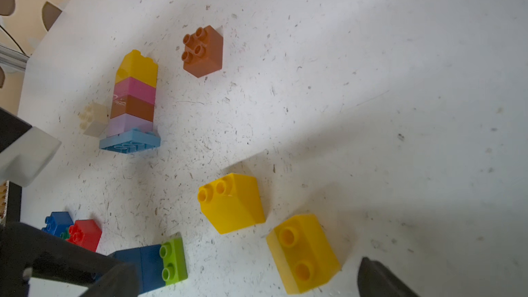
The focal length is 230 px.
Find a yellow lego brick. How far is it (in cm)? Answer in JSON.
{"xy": [230, 201], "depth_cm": 15.0}
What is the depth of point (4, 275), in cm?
11.8
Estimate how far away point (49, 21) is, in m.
0.593
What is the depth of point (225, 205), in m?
0.153
